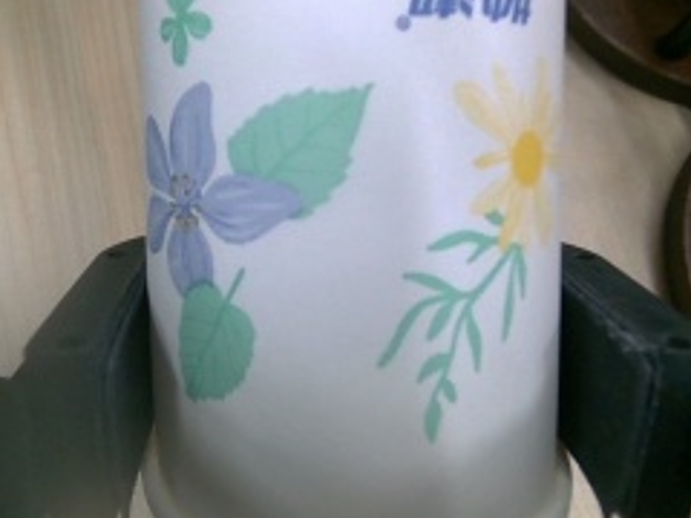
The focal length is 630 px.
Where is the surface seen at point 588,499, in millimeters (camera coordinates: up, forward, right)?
(-59, 160, 59)

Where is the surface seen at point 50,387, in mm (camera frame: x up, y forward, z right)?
(-13, 59, -29)

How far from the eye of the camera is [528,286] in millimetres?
62

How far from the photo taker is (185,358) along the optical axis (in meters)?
0.06

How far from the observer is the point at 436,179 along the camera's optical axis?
5.5 centimetres

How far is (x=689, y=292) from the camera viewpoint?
16.2 cm

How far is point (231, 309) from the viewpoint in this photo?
0.192 ft

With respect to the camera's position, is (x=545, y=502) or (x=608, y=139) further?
(x=608, y=139)

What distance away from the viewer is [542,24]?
61mm

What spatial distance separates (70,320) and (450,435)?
0.138 ft

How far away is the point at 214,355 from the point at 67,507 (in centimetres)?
2.3

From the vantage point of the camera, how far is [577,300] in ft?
0.25

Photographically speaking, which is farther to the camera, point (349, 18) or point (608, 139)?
point (608, 139)

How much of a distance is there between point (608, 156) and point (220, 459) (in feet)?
0.50

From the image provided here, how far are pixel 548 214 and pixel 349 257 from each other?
22mm

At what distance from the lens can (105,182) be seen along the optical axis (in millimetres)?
177

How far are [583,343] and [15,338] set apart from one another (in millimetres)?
150

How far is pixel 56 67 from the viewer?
186 millimetres

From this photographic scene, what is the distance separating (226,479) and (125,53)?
0.530 ft

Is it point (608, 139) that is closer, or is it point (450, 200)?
point (450, 200)

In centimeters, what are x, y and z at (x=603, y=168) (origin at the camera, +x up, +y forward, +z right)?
(2.5, 17.9, 7.0)
